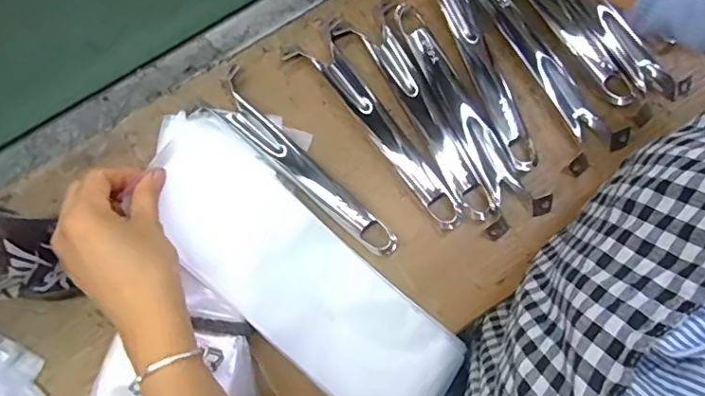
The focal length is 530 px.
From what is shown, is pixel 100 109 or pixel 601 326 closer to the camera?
pixel 601 326

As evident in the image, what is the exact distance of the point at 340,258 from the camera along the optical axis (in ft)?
1.488

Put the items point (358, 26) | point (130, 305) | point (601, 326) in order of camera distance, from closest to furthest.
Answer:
point (601, 326) → point (130, 305) → point (358, 26)

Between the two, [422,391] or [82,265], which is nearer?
[82,265]

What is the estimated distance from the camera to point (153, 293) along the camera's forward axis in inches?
14.22

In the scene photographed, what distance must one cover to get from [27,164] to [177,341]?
0.249 metres

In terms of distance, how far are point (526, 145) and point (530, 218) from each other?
66mm

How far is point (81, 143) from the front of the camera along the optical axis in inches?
19.20

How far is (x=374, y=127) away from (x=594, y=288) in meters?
0.246

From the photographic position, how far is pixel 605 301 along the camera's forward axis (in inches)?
9.97

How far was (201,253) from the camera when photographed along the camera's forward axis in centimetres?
43.1

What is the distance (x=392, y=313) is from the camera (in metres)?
0.454

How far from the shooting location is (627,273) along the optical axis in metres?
0.256

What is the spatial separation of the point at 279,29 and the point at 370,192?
177 millimetres

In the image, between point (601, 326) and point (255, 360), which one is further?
point (255, 360)

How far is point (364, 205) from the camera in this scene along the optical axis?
470 mm

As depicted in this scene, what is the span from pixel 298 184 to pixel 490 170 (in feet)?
0.543

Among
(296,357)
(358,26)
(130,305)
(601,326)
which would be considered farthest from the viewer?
(358,26)

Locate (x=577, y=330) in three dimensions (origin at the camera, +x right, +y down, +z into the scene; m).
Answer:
(0.110, 0.064, 0.255)

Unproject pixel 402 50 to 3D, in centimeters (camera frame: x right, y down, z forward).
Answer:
(4.6, -13.3, 46.8)

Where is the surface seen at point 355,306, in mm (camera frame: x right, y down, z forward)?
(4, 91, 454)

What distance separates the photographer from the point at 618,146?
17.99 inches
